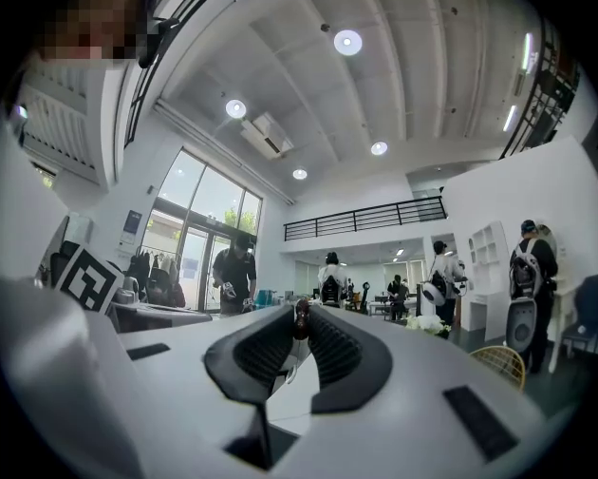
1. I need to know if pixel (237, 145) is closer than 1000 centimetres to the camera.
Yes.
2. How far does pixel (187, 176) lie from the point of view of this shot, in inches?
128.3 inches.
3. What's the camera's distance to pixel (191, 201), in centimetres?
333.4 centimetres.
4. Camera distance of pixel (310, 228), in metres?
5.593 metres.
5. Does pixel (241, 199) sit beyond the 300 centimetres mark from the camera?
Yes.
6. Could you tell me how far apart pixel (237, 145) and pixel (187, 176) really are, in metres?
2.002 metres.
